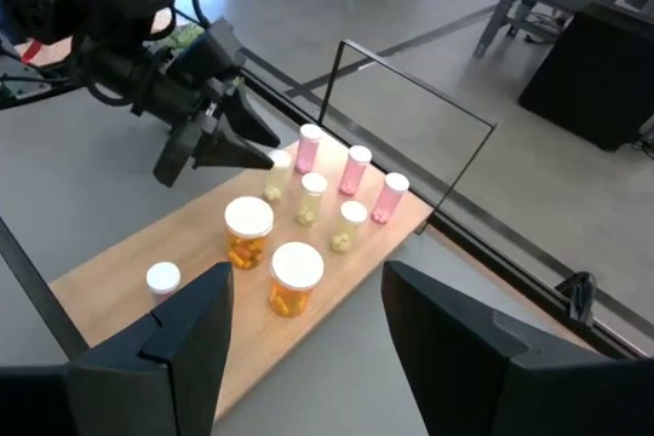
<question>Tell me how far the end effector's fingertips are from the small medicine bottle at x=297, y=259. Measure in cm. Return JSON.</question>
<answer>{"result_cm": 23.1}</answer>
